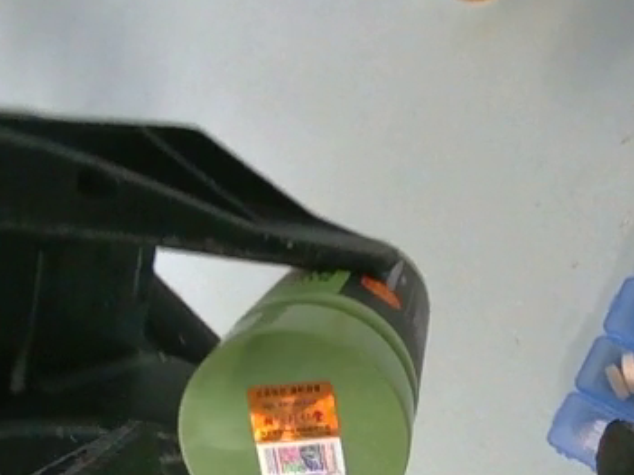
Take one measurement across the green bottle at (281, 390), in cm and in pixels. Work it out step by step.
Real size ≈ 4.7 cm
Edge pixels: (191, 378), (415, 410)
Apparent size = √((415 - 191)² + (410 - 378)²) = 226 px
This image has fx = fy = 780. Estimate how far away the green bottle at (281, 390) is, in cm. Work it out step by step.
Depth = focal length × real size / apparent size = 780 × 4.7 / 226 = 16.2 cm
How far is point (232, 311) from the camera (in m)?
0.46
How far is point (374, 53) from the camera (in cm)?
42.0
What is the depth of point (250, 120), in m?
0.46
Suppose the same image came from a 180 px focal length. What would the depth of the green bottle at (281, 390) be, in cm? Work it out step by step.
Depth = focal length × real size / apparent size = 180 × 4.7 / 226 = 3.7 cm
